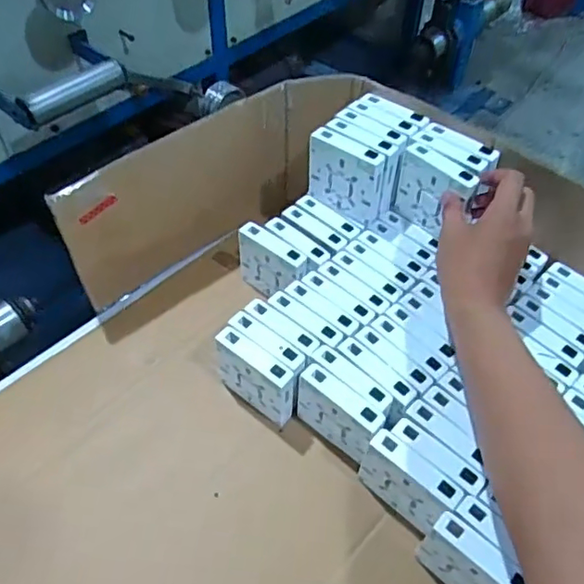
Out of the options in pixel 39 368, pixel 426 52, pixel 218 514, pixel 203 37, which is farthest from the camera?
pixel 426 52

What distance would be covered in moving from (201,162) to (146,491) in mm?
359

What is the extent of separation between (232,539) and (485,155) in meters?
0.460

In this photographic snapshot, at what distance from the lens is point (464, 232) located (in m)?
0.517

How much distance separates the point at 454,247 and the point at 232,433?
11.53 inches

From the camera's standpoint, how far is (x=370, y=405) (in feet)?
1.698

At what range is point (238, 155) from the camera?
27.19 inches

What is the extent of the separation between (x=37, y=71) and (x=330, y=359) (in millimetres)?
1018

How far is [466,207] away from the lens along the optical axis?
594 millimetres

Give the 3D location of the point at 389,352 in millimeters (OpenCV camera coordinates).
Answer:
(94, 58, 552)

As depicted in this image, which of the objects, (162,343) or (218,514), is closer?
(218,514)

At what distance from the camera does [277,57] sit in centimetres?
202.6

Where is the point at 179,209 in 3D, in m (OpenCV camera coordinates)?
(-0.134, -0.097, 0.685)

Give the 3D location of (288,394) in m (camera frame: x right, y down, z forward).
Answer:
(-0.003, 0.099, 0.557)

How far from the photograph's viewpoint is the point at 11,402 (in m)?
0.600

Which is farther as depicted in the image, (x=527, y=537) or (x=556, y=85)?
(x=556, y=85)

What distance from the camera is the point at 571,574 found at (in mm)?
314

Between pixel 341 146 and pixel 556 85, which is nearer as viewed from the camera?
pixel 341 146

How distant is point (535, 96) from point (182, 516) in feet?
7.291

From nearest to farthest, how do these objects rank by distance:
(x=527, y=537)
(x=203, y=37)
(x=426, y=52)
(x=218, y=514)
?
(x=527, y=537) < (x=218, y=514) < (x=203, y=37) < (x=426, y=52)

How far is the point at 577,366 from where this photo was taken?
0.544 meters

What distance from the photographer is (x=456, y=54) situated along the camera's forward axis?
2074mm

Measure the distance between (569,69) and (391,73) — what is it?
2.288ft
